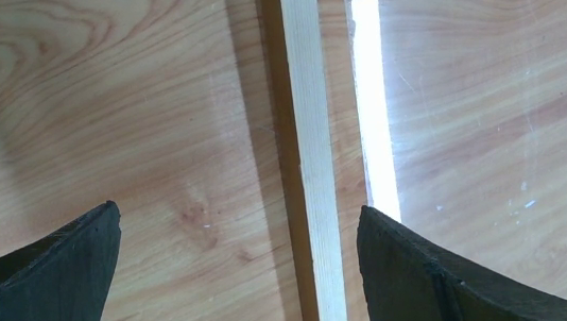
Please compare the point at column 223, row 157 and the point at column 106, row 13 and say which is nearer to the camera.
the point at column 106, row 13
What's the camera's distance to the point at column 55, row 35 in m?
0.167 meters
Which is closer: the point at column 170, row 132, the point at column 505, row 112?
the point at column 170, row 132
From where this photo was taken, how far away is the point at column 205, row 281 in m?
0.222 meters
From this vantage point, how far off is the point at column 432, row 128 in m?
0.251 meters
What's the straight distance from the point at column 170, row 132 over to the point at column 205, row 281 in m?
0.077 meters
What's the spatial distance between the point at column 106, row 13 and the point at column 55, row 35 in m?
0.021 meters
